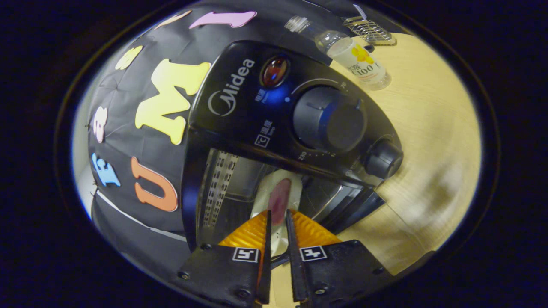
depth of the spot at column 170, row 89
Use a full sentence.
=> The distance between the camera and the spot at column 170, row 89 comes out to 344 millimetres.
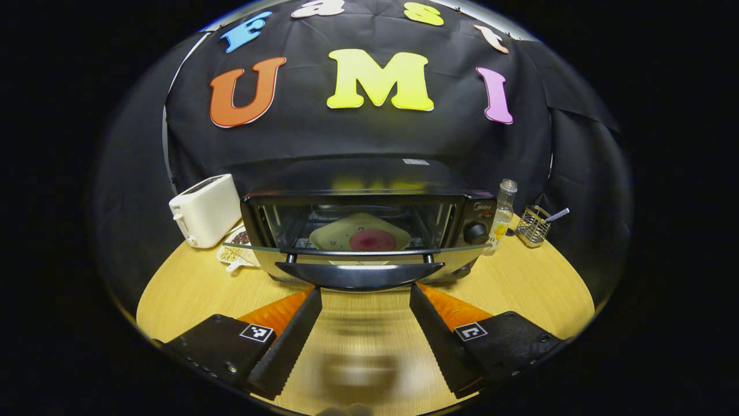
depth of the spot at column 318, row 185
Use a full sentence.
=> The distance between the camera and the spot at column 318, row 185 comes out to 213 millimetres.
